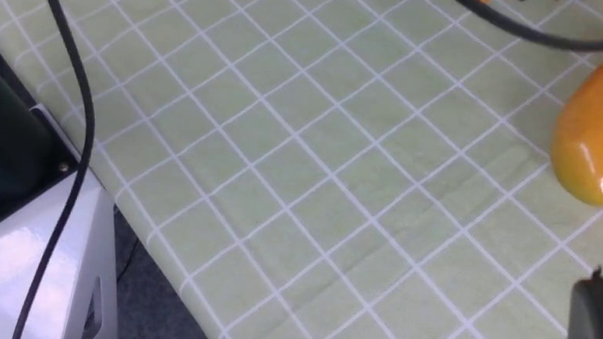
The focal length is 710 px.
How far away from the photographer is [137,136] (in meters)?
0.56

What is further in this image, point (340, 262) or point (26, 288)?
point (26, 288)

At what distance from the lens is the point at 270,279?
467mm

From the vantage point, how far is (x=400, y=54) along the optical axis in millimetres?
545

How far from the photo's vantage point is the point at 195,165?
1.754 feet

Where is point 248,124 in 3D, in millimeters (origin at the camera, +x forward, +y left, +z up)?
(544, 40, 34)

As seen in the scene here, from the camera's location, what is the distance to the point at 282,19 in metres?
0.60

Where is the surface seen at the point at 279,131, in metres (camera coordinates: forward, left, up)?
(0.534, 0.017, 0.029)

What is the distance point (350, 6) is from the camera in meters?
0.59

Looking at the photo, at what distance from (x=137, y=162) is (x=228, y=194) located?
8.3cm

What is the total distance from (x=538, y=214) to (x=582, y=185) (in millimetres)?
39

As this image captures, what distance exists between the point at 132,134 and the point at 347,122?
0.17m

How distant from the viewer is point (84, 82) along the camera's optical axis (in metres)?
0.58

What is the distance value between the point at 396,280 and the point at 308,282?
0.186 ft

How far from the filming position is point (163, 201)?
52.3 centimetres

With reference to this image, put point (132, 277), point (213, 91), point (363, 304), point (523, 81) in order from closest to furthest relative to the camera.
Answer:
point (363, 304) < point (523, 81) < point (213, 91) < point (132, 277)

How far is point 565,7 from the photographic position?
529mm

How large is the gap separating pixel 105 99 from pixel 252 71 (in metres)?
0.12

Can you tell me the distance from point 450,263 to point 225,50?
270mm

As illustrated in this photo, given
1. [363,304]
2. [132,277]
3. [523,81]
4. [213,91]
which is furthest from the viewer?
[132,277]

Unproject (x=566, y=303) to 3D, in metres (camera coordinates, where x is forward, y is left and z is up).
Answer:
(0.409, -0.157, -0.080)

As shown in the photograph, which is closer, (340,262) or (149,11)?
(340,262)

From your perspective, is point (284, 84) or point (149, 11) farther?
point (149, 11)
